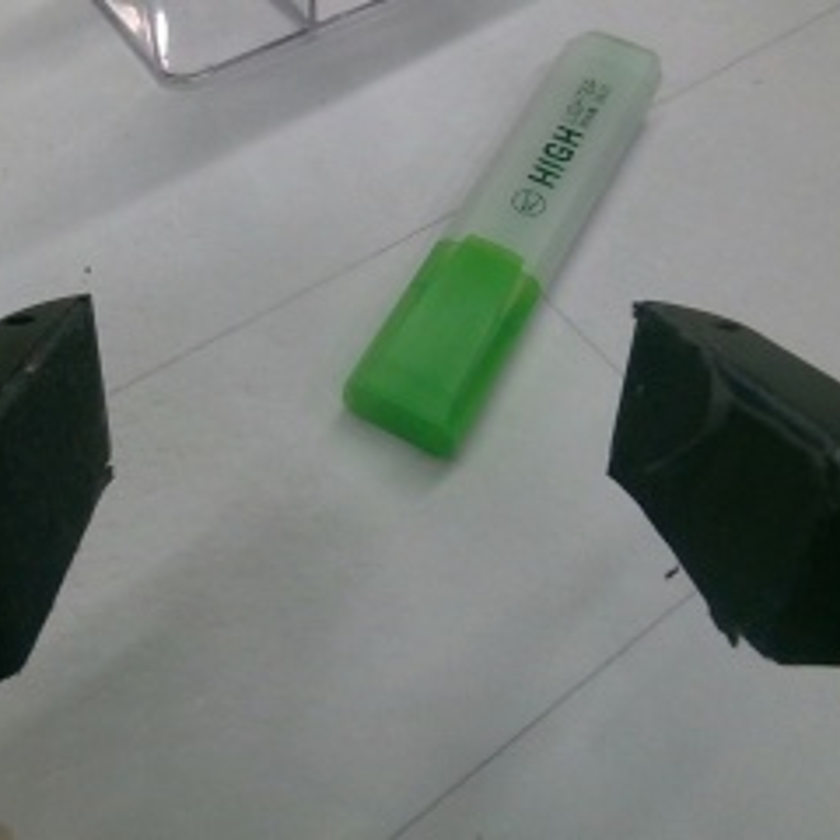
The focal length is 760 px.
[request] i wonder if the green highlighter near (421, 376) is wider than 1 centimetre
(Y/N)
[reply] Y.
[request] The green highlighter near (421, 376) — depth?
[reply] I'd estimate 14.3 centimetres.
